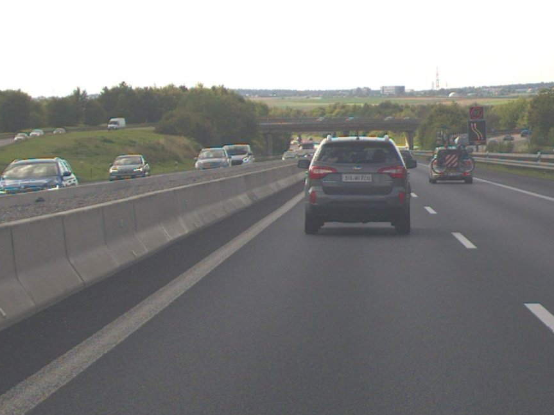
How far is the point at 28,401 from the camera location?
522 inches

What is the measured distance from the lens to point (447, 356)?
16.0 meters

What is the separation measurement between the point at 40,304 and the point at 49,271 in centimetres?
162

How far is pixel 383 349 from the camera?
54.8 feet

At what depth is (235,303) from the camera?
21.8m

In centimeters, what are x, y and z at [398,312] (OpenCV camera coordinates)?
(112, 96, 2024)

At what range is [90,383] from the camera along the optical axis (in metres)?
14.3

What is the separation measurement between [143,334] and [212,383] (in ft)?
12.5

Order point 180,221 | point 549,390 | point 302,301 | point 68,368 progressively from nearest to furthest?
point 549,390 → point 68,368 → point 302,301 → point 180,221

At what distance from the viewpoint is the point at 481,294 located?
22.7m

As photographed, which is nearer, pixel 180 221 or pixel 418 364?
pixel 418 364

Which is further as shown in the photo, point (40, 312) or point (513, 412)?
point (40, 312)

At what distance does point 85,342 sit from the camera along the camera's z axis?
17.1m

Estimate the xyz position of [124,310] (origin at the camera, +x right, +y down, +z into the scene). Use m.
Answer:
(-1.41, 0.95, 20.53)

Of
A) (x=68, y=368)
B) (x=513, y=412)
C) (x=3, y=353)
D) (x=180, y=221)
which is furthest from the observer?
(x=180, y=221)

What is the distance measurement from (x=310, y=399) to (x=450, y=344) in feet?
12.2

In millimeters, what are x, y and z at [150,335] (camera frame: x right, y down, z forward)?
(-1026, 1030, 17971)

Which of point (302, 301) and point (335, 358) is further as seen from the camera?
point (302, 301)

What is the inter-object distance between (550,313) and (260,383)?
249 inches

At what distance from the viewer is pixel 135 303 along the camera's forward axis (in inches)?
846

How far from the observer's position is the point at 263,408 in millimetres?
13040

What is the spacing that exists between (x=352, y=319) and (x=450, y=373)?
4443 millimetres

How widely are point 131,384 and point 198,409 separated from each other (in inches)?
60.6
